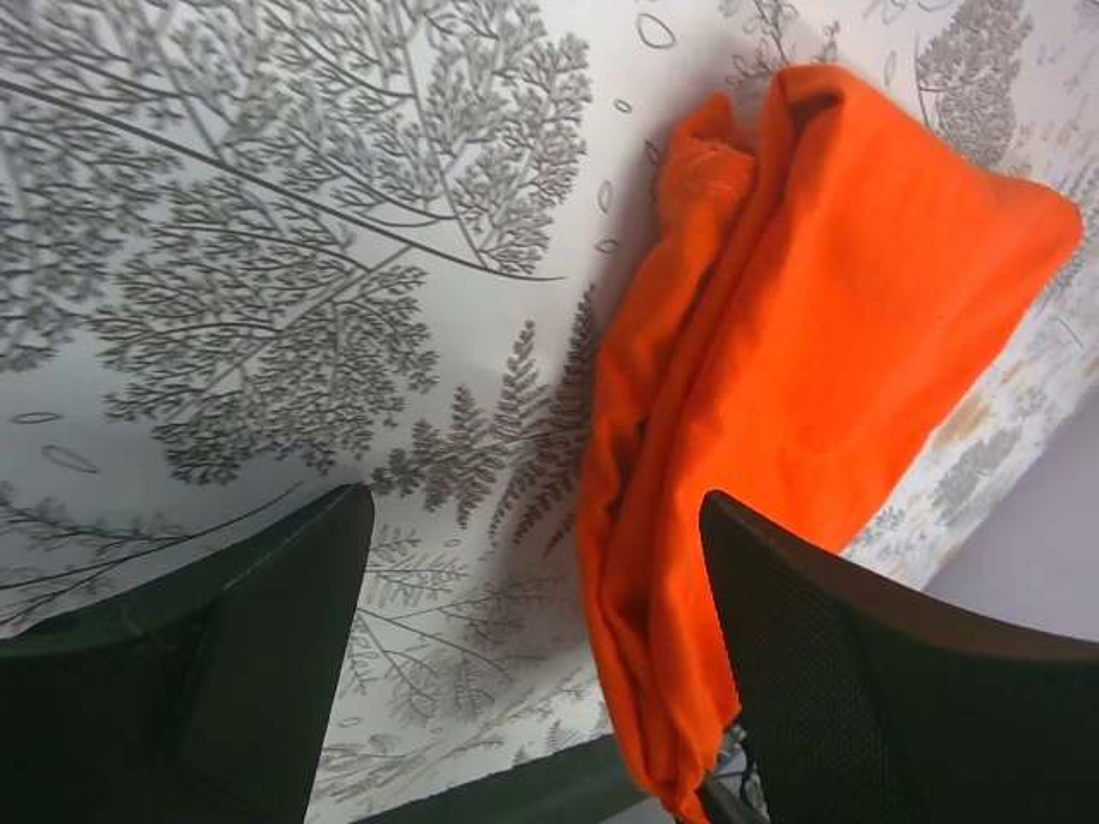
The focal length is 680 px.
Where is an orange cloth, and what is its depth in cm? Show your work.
Pixel: (837, 275)
Opposite edges: (589, 629), (917, 124)
Apparent size = √((917 − 589)² + (629 − 124)²) = 602 px
True size ≈ 15.2 cm
Distance from the camera = focal length × true size ÷ apparent size = 680 × 15.2 ÷ 602 = 17.2 cm
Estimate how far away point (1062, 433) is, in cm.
69.0
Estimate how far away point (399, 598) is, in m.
0.183
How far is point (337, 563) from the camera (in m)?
0.127
